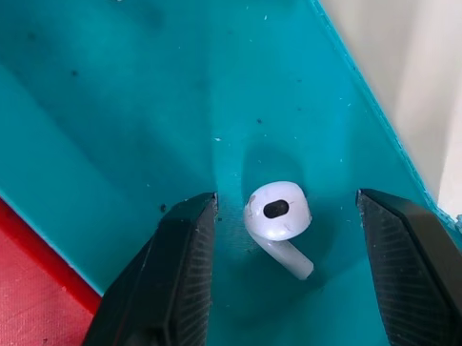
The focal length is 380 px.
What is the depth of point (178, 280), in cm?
6.5
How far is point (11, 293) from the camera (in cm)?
9.5
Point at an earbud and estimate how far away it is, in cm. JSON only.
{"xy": [276, 210], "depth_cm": 10.2}
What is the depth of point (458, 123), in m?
0.110
